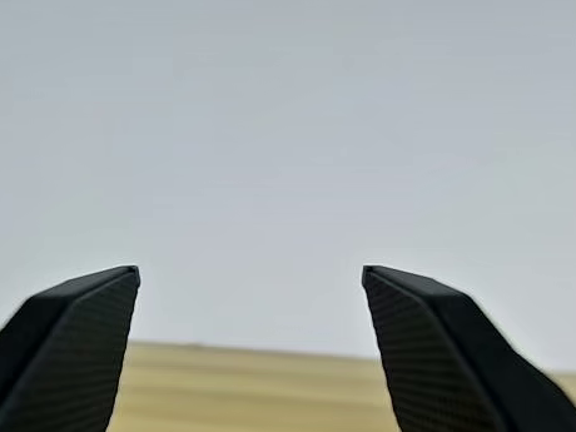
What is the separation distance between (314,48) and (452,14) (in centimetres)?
20.4

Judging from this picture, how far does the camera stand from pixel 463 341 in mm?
65

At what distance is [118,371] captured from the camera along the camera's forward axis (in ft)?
0.28

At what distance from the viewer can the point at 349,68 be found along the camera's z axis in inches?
24.81

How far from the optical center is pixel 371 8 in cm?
61.4

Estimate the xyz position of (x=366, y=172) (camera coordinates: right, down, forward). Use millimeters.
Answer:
(126, -70, 639)

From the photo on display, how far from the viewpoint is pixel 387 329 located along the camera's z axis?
0.294 feet

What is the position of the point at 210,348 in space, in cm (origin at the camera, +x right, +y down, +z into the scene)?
(-14.3, 24.7, 68.2)

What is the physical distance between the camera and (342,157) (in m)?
0.64

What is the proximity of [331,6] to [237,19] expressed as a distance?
0.490 feet

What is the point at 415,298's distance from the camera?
7.5 centimetres

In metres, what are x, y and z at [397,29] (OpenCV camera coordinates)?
(0.165, -0.283, 0.618)

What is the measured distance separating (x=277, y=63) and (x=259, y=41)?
45mm

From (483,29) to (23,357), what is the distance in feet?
2.33

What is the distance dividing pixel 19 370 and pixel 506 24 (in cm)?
72.4

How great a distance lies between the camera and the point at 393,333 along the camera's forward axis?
8.6cm

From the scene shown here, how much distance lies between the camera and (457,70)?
619 millimetres

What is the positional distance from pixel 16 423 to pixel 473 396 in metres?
0.07
